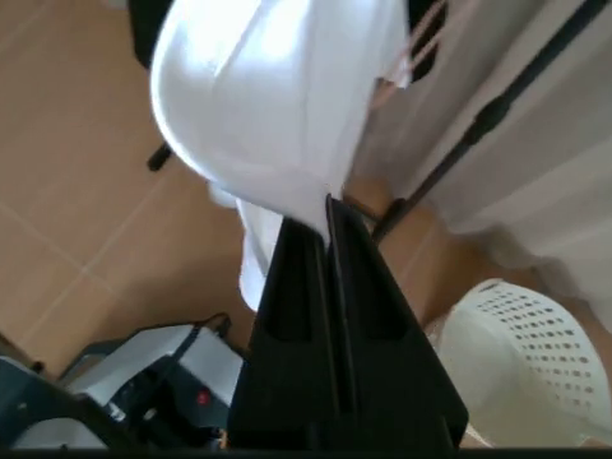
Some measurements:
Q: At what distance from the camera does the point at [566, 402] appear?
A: Around 106.9 cm.
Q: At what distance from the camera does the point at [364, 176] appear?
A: Around 143.7 cm.
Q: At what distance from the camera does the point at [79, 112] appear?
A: Around 142.1 cm.
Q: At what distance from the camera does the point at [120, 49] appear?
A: Around 151.9 cm.
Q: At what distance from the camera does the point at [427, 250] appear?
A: Around 138.4 cm.
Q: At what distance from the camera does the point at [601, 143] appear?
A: Around 74.6 cm.
